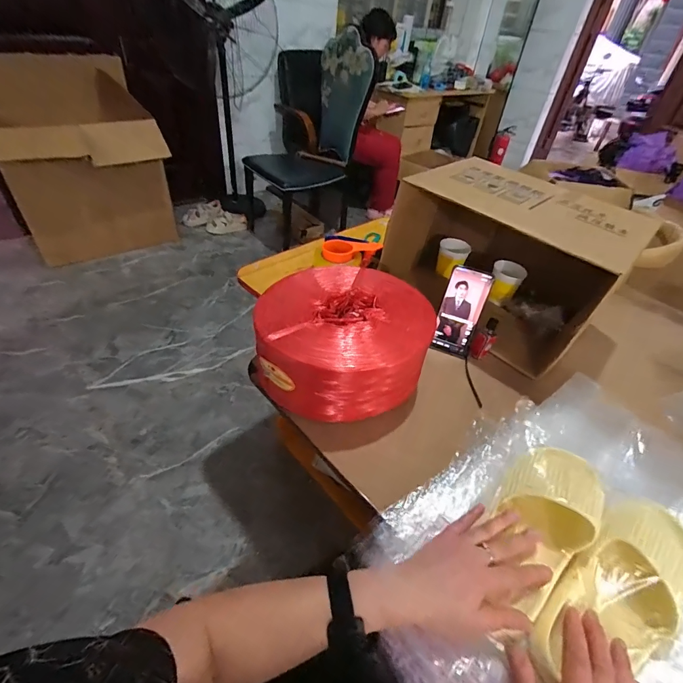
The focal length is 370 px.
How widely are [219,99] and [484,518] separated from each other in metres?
2.585

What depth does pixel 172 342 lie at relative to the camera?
1.620 m

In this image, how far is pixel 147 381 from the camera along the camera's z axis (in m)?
1.461

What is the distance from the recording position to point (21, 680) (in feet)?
0.681

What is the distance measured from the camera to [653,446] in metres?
0.544

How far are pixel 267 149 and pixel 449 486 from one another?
2672 millimetres

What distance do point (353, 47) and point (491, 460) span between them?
221.2cm

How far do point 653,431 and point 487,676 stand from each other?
1.380 ft

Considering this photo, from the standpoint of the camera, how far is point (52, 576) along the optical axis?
3.210 ft

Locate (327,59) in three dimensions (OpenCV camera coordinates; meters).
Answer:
(-0.077, -1.538, 2.032)

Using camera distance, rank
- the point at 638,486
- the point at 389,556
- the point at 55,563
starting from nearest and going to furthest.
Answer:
the point at 389,556 < the point at 638,486 < the point at 55,563

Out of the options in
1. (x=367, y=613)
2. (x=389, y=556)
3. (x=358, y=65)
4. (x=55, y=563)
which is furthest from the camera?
(x=358, y=65)

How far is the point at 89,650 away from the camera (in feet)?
0.838

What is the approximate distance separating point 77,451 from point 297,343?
105.6 centimetres

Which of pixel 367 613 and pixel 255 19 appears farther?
pixel 255 19

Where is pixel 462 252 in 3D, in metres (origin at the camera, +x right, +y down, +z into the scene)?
(0.281, -0.208, 0.868)

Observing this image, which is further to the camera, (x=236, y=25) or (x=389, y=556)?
(x=236, y=25)

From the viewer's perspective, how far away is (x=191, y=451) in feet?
4.234

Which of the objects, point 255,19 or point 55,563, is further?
point 255,19

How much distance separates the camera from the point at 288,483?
1.195 metres

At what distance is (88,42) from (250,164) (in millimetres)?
879

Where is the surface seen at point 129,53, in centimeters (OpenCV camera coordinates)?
(-103.8, -141.0, 182.5)

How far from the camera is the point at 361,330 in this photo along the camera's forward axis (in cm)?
57.4
